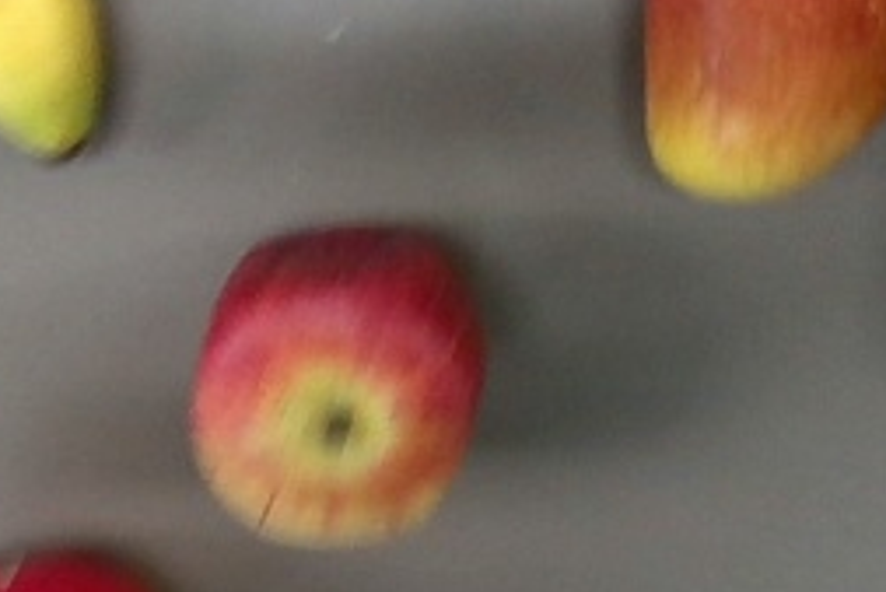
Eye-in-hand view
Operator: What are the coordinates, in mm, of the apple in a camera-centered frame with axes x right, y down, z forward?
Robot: [-15, 22, 292]
